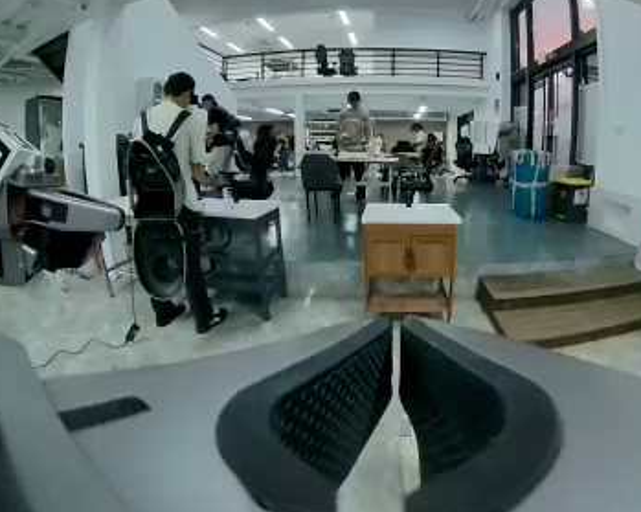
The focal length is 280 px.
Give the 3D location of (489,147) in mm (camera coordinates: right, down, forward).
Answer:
(4154, -2616, 5700)

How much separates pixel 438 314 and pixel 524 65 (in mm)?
6093

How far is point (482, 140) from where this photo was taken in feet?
19.685

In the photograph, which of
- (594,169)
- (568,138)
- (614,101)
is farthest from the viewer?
(568,138)

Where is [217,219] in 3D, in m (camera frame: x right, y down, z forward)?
(-0.687, -0.223, 1.890)

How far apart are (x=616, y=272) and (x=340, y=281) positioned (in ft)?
7.540

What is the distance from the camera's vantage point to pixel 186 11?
609.4cm

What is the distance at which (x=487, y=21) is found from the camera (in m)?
4.833

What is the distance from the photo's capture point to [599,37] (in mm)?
1544

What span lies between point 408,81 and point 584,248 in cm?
615.3

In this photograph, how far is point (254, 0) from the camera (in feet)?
18.423

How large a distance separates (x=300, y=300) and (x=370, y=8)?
7271 mm

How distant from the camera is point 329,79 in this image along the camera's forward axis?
21.464 ft

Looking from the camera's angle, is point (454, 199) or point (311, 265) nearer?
point (311, 265)

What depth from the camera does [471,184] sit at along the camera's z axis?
5.336m

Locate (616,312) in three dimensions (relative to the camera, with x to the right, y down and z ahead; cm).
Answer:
(193.4, 54.0, 126.6)

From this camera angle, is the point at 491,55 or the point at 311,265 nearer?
the point at 311,265

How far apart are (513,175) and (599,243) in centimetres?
148.8

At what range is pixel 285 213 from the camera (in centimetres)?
373.0

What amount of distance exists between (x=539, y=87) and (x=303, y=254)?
5481mm

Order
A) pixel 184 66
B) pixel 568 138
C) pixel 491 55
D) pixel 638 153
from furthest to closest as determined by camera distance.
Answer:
1. pixel 491 55
2. pixel 184 66
3. pixel 568 138
4. pixel 638 153

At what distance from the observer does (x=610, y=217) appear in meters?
1.965
